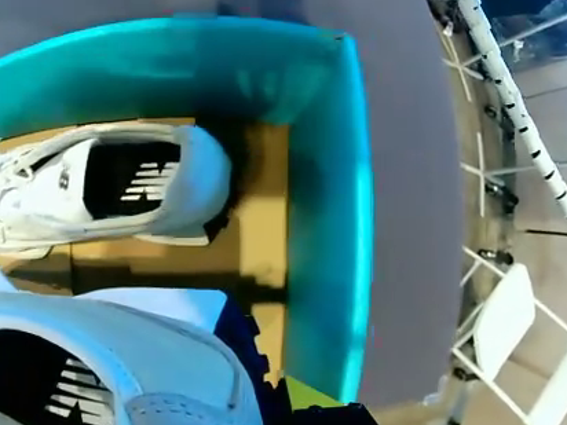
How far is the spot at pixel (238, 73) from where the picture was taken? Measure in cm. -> 18.7 centimeters
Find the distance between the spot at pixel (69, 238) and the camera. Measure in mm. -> 150 millimeters
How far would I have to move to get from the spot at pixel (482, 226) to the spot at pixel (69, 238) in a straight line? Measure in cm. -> 166.9 centimeters
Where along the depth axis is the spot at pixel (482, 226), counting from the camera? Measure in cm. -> 130.5 centimeters
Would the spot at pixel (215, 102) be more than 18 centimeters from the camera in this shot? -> yep
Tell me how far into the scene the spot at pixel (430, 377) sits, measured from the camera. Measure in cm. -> 30.7 centimeters
